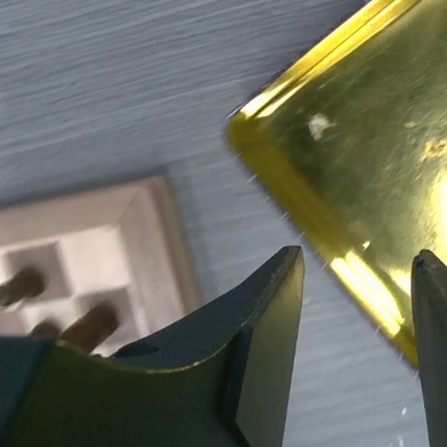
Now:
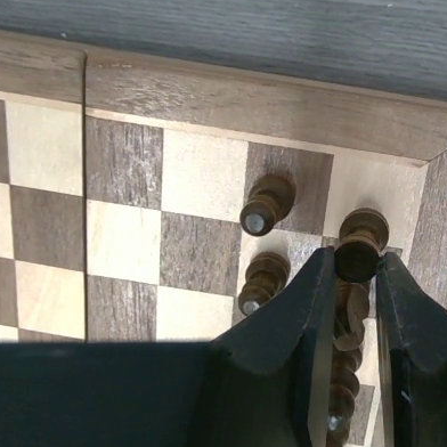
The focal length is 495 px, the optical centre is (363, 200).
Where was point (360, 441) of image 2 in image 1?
hidden
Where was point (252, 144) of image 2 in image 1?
[4, 253]
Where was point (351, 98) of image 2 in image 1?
[52, 203]
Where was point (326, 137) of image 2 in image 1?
[48, 232]
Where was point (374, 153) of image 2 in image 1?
[81, 231]
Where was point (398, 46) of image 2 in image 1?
[92, 158]
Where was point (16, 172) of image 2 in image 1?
out of view
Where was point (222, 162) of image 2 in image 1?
out of view
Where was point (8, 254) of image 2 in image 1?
out of view
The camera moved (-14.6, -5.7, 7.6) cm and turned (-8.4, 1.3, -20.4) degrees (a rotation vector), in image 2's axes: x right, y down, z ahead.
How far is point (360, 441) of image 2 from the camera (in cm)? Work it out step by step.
Match in image 1: hidden, so can't triangulate
Depth ≈ 20.8 cm
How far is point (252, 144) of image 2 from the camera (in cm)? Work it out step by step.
Match in image 1: (4, 253)
Lens distortion: too large to triangulate
Depth ≈ 17.1 cm
